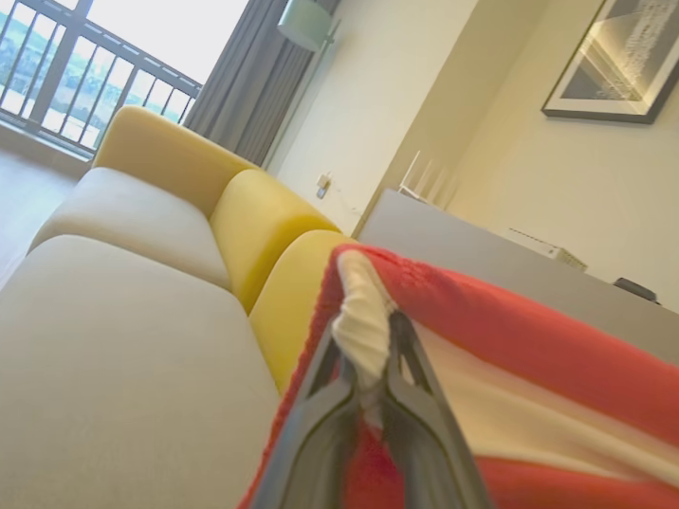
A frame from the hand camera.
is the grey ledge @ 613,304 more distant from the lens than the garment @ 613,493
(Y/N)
Y.
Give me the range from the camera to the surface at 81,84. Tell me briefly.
Estimated at 272 cm.
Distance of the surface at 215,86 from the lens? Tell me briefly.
Looks like 283 cm.
